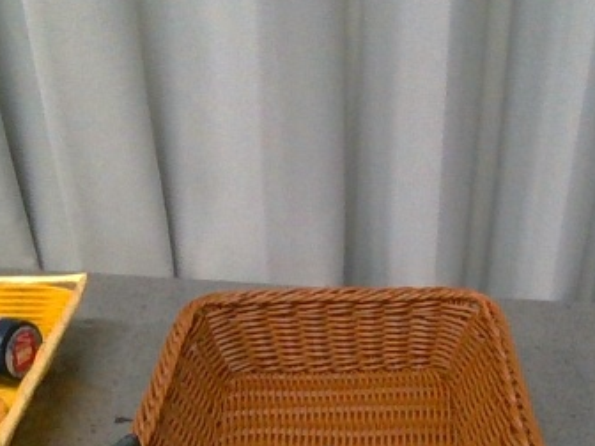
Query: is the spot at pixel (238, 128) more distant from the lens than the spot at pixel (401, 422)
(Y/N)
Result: Y
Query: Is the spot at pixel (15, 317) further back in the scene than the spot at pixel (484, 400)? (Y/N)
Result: Y
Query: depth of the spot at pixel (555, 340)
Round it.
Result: Looks like 60 cm.
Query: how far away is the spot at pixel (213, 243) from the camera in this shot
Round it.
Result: That's 70 cm.
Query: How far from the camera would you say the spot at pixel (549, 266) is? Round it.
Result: Roughly 66 cm.
